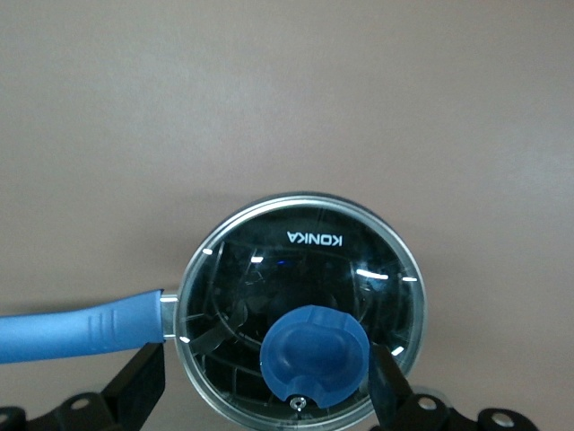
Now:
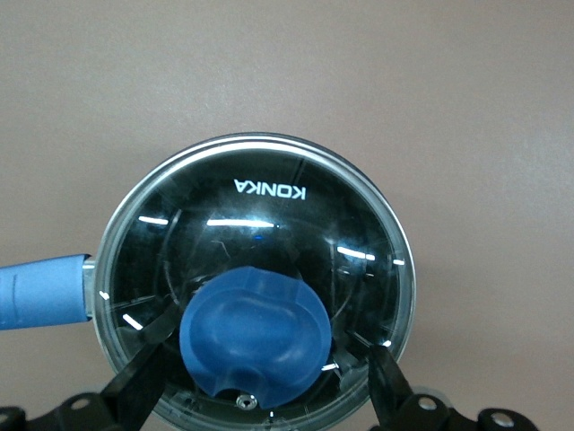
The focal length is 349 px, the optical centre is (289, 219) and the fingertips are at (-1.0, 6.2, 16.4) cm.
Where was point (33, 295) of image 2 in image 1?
[126, 325]
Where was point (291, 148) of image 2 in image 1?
[329, 204]
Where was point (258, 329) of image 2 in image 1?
[317, 350]
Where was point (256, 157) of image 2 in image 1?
[303, 212]
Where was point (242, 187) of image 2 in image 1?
[293, 238]
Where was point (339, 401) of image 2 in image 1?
[363, 402]
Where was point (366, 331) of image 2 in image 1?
[380, 338]
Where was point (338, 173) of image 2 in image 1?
[366, 223]
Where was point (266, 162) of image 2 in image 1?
[310, 216]
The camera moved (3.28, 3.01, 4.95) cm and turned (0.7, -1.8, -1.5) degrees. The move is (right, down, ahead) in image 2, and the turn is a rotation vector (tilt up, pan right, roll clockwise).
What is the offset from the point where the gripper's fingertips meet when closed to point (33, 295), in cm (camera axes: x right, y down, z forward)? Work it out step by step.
Same point in image 1: (126, 325)
Lens distortion: small
Without the rotation = (126, 325) rotated by (-0.7, 1.8, 1.5) degrees = (136, 324)
Parallax in x = 136 − 33 = 103 px
Pixels from centre = 136 − 289 = -153 px
Depth = (focal length × move right − pixels from centre × move ahead) ÷ parallax = (349 × 3.28 − (-153) × 4.95) ÷ 103 = (1144.72 − (-757.35)) ÷ 103 = 1902.07 ÷ 103 = 18.5 cm
Right of the camera ≈ -13.8 cm
Down from the camera ≈ 4.1 cm
Offset = (right, down, depth) − fingertips = (-13.8, 4.1, 18.5) − (-1.0, 6.2, 16.4) = (-12.8, -2.1, 2.1) cm
Would closing now pinch that exact spot? no
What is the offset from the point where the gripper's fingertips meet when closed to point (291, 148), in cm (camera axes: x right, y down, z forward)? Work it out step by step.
Same point in image 1: (329, 204)
Lens distortion: small
Without the rotation = (329, 204) rotated by (-0.7, 1.8, 1.5) degrees = (340, 209)
Parallax in y = 209 − 148 = 61 px
Pixels from centre = 209 − 219 = -10 px
Depth = (focal length × move down − pixels from centre × move ahead) ÷ parallax = (349 × 3.01 − (-10) × 4.95) ÷ 61 = (1050.49 − (-49.5)) ÷ 61 = 1099.99 ÷ 61 = 18.0 cm
Right of the camera = (x − centre x) × depth ÷ focal length = (291 − 289) × 18.0 ÷ 349 = 0.1 cm
Down from the camera = (y − centre y) × depth ÷ focal length = (148 − 219) × 18.0 ÷ 349 = -3.7 cm
Offset = (right, down, depth) − fingertips = (0.1, -3.7, 18.0) − (-1.0, 6.2, 16.4) = (1.1, -9.9, 1.6) cm
Would closing now pinch that exact spot? no
